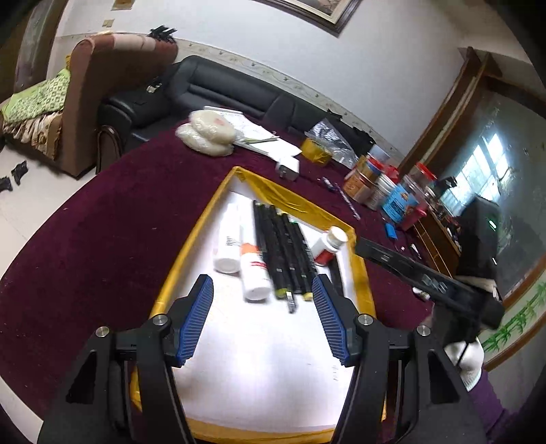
- How far is the spot at pixel (x=143, y=260) from me, looking through this camera? (Unit: mm) Just the number.
= 181
- How far is the spot at pixel (x=355, y=58) beyond the spot at pixel (x=357, y=331) as seen from the camera? (Unit: mm) Just the number.
= 1130
- Tell me whether the spot at pixel (x=156, y=280) is closer to the camera than the spot at pixel (x=313, y=82). Answer yes or no.
= Yes
- Compute the depth of the spot at pixel (x=101, y=181) in camera coordinates. (Unit: mm) Just the number.
= 209
- Measure the spot at pixel (x=156, y=280) to the spot at pixel (x=143, y=260), straight line. (Unit: mm) Just the number.
= 25
- Has the spot at pixel (x=91, y=240) got more than 70 millimeters of space between it and the camera? Answer yes or no.
= Yes
- Checking: how far is the spot at pixel (x=313, y=82) from the spot at pixel (x=355, y=58)? (Unit: mm) Just the number.
= 454
